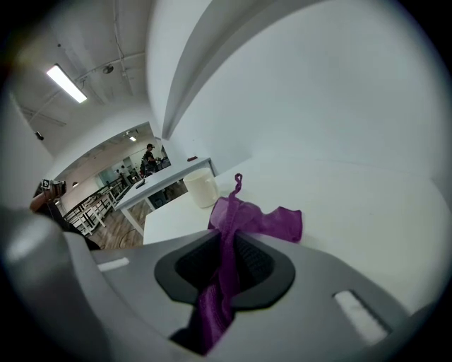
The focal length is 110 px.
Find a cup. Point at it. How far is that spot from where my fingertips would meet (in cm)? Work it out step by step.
Where the fingertips would meet: at (221, 228), depth ≈ 10.7 cm
Cup: at (200, 182), depth ≈ 25.5 cm
Ahead = object depth − fingertip depth = 25.5 − 10.7 = 14.8 cm
Right of the fingertips ≈ -6.2 cm
Down from the fingertips ≈ -4.2 cm
Distance = √(ahead² + right² + down²) = √(14.8² + (-6.2)² + (-4.2)²) = 16.6 cm
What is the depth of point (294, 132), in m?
0.339
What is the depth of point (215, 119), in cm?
68.7
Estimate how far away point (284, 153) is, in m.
0.414
